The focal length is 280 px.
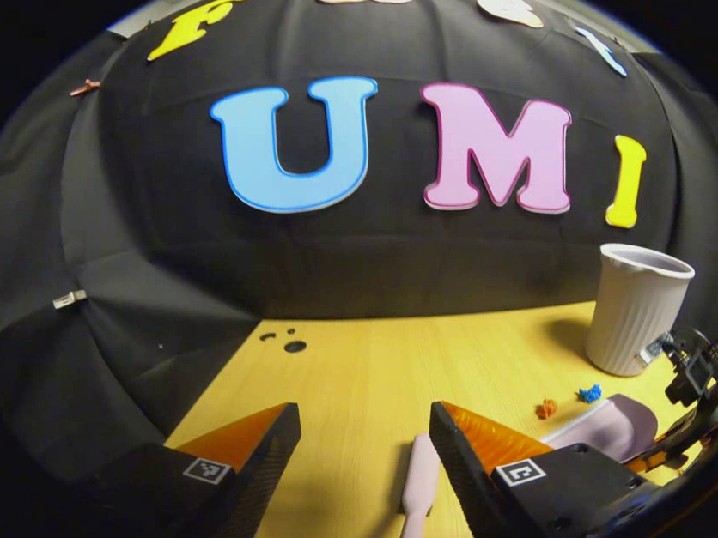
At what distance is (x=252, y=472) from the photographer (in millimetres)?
67

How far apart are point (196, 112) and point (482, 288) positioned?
0.79 m

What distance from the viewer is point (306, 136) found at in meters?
0.46

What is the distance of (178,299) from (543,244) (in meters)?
0.90

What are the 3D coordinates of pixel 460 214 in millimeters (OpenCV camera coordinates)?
(203, -127, 515)

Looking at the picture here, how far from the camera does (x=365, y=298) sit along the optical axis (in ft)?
2.00

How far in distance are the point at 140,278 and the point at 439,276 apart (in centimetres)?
74.0

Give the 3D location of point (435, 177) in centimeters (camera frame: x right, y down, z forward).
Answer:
(14.4, -20.1, 48.5)

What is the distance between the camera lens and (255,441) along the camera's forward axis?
91 mm

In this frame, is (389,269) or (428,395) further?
(389,269)

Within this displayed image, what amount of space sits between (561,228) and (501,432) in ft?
2.04

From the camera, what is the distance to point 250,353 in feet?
1.85

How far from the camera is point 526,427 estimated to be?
0.28 metres

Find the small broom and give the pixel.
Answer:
[415,500]

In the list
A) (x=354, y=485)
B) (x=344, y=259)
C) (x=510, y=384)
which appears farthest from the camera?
(x=344, y=259)

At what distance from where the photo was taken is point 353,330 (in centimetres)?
64.9

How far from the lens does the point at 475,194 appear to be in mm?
492

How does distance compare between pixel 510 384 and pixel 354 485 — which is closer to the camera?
pixel 354 485
